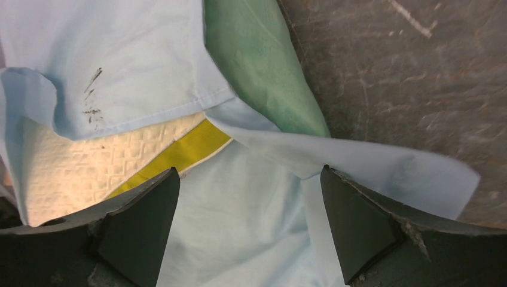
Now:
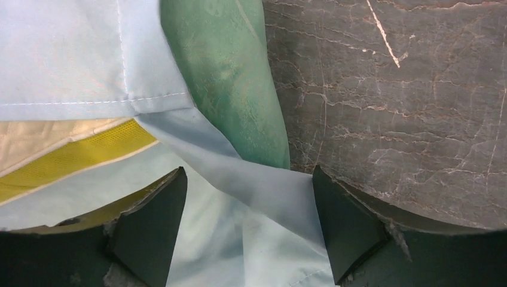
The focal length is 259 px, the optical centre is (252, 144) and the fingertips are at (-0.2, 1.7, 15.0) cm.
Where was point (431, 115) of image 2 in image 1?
[482, 68]
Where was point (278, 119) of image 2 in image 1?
[311, 102]
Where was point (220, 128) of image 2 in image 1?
[266, 111]
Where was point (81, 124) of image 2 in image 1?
[179, 127]
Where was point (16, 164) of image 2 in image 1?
[147, 160]
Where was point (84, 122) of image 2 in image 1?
[180, 126]
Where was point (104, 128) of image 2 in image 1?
[191, 128]
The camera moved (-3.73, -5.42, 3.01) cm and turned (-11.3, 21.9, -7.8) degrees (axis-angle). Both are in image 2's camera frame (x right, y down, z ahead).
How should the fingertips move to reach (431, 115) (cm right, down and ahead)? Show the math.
Match in image 1: (482, 68)
Lens distortion: small
Corrected for the turn = (482, 68) rotated by (11.3, -21.9, 7.8) degrees = (362, 54)
Parallax in x = 362 − 431 = -69 px
Pixels from centre = 362 − 252 = 110 px
Depth = (focal length × move right − pixels from centre × move ahead) / parallax = (259 × (-3.73) − 110 × 3.01) / (-69) = (-966.07 − 331.1) / (-69) = -1297.17 / (-69) = 18.8 cm
Right of the camera ≈ 13.2 cm
Down from the camera ≈ -2.2 cm
From the fingertips = (right, down, depth) − fingertips = (13.2, -2.2, 18.8) − (-0.2, 1.7, 15.0) = (13.4, -3.9, 3.8) cm
Is that point where the fingertips would close? no
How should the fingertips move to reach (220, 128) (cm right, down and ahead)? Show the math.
Match in image 1: (266, 111)
Lens distortion: small
Corrected for the turn = (266, 111) rotated by (11.3, -21.9, 7.8) degrees = (171, 49)
Parallax in y = 49 − 128 = -79 px
Pixels from centre = 49 − 144 = -95 px
Depth = (focal length × move down − pixels from centre × move ahead) / parallax = (259 × (-5.42) − (-95) × 3.01) / (-79) = (-1403.78 − (-285.95)) / (-79) = -1117.83 / (-79) = 14.1 cm
Right of the camera = (x − centre x) × depth / focal length = (220 − 252) × 14.1 / 259 = -1.7 cm
Down from the camera = (y − centre y) × depth / focal length = (128 − 144) × 14.1 / 259 = -0.9 cm
From the fingertips = (right, down, depth) − fingertips = (-1.7, -0.9, 14.1) − (-0.2, 1.7, 15.0) = (-1.5, -2.6, -0.9) cm
Is that point where the fingertips would close? no
